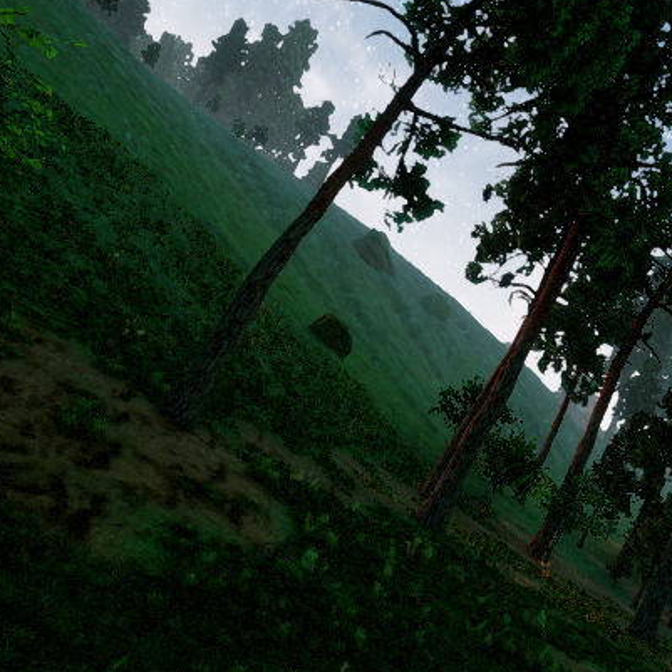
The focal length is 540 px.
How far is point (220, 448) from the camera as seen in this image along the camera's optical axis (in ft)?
43.2

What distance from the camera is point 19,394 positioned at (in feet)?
28.1

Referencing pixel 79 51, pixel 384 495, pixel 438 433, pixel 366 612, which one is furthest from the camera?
pixel 438 433

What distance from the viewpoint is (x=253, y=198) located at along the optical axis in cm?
8066

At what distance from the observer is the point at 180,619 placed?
17.5ft

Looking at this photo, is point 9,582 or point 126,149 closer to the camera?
point 9,582

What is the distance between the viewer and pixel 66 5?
6516cm

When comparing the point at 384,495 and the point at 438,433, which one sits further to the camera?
the point at 438,433

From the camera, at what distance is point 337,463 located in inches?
811

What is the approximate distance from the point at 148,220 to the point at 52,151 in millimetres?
4877

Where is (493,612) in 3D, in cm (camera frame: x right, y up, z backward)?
(357, -622, -1166)

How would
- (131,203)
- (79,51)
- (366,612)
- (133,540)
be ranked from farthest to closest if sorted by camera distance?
(79,51) > (131,203) > (366,612) > (133,540)

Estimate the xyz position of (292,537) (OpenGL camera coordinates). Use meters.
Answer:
(-0.70, -3.45, -9.27)

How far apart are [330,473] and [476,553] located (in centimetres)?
605

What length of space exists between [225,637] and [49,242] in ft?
55.4

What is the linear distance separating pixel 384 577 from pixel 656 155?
49.9 feet

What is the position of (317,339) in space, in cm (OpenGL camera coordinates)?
(-127, -30, -4306)

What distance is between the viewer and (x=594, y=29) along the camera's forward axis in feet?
41.0

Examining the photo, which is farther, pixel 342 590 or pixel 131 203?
pixel 131 203

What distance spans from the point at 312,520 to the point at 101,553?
5923 mm

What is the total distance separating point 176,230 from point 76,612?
95.9 ft

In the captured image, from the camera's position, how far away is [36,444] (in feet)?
23.7

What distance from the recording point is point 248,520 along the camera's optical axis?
889 cm
